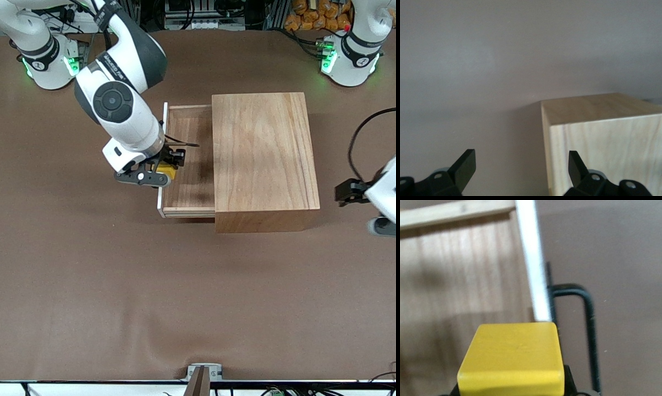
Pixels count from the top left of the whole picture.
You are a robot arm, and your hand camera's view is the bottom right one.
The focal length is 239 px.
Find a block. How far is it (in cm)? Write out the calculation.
Position in the image: (510, 377)
Opposite edges: (456, 379), (564, 379)
Size in pixels = 564 - 456 = 108 px
True size ≈ 5.2 cm
Depth = focal length * true size / size in pixels = 239 * 5.2 / 108 = 11.5 cm
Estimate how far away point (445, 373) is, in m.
0.24
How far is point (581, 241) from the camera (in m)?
0.32
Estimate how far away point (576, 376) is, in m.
0.38
